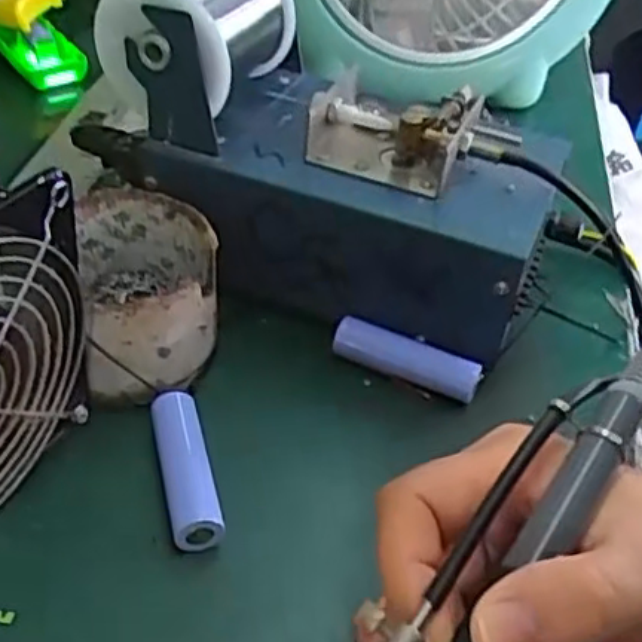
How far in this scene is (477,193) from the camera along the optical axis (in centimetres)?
39.5

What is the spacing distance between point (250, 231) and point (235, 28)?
9.5 centimetres

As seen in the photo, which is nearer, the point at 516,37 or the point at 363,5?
the point at 516,37

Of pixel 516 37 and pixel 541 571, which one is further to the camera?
pixel 516 37

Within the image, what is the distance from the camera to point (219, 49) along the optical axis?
35.6cm

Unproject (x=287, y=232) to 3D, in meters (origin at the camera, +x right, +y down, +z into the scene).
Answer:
(-0.015, -0.039, 0.391)

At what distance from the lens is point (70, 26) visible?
61.2 centimetres

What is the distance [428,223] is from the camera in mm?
369

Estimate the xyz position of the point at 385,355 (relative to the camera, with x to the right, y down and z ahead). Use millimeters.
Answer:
(29, 16, 394)

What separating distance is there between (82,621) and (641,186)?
0.63 metres

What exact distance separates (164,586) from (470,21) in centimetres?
49.3

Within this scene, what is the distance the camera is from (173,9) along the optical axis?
0.36 m

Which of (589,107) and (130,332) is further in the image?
(589,107)

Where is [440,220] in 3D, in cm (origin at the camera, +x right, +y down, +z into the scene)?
(5.0, -4.2, 37.2)

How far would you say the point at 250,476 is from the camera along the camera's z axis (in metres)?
0.35

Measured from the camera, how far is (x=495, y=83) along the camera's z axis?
0.59m

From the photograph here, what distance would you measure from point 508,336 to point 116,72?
20.6cm

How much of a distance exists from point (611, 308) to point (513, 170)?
0.11 meters

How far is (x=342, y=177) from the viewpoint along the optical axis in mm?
387

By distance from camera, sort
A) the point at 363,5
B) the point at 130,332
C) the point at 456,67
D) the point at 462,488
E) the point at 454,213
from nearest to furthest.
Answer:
1. the point at 462,488
2. the point at 130,332
3. the point at 454,213
4. the point at 456,67
5. the point at 363,5

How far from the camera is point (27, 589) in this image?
29.6 cm

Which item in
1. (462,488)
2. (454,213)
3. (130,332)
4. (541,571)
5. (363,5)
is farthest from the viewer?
(363,5)

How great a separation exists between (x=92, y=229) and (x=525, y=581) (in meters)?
0.26
